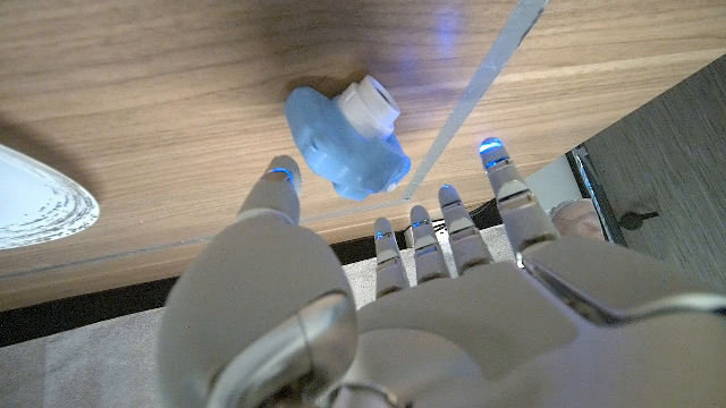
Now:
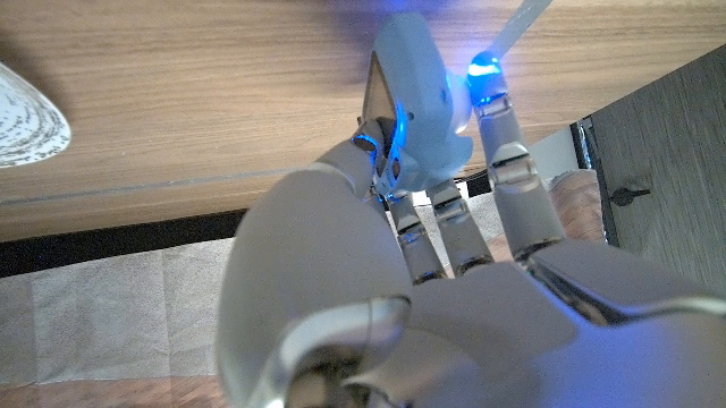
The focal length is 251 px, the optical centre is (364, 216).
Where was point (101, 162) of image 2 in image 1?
[122, 230]
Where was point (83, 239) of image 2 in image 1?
[98, 299]
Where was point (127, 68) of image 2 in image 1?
[150, 158]
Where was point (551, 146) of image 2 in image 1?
[547, 178]
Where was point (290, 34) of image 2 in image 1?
[281, 123]
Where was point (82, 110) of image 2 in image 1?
[110, 192]
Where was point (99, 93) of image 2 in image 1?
[125, 178]
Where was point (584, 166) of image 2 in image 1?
[587, 192]
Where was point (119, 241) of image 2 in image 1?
[132, 299]
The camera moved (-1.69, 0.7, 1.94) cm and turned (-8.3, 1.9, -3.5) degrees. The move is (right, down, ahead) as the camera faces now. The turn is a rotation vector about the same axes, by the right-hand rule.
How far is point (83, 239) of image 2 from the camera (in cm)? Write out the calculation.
Same point in image 1: (98, 299)
Lens distortion: small
Corrected for the turn = (98, 299) rotated by (8.3, -1.9, 3.5) degrees = (85, 246)
Disparity in y = 246 − 239 = 7 px, too small to triangulate
Depth ≈ 53.4 cm
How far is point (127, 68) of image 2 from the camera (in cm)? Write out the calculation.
Same point in image 1: (150, 158)
Lens distortion: small, but non-square pixels can throw off triangulation
Depth ≈ 14.5 cm
